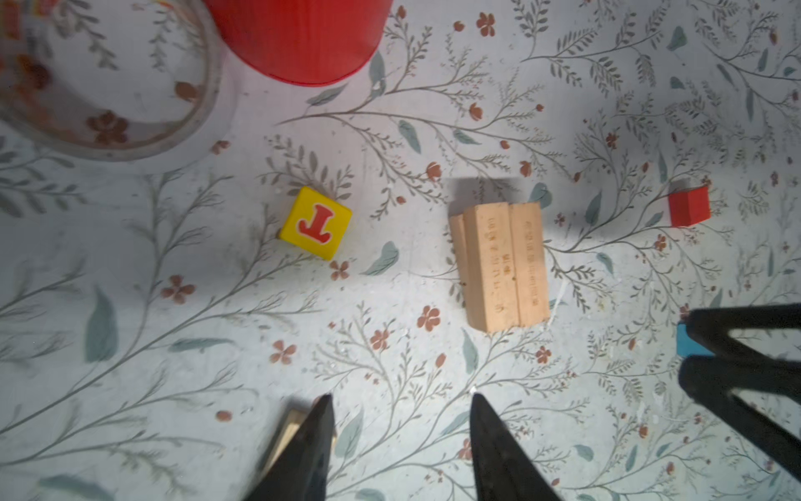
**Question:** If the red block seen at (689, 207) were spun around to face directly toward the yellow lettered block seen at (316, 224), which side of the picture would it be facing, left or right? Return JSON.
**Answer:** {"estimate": "left"}

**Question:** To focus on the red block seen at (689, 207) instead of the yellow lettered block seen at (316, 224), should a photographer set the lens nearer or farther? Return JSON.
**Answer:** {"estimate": "farther"}

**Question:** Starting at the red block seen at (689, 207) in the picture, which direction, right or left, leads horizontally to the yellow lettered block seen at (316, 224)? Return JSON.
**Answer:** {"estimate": "left"}

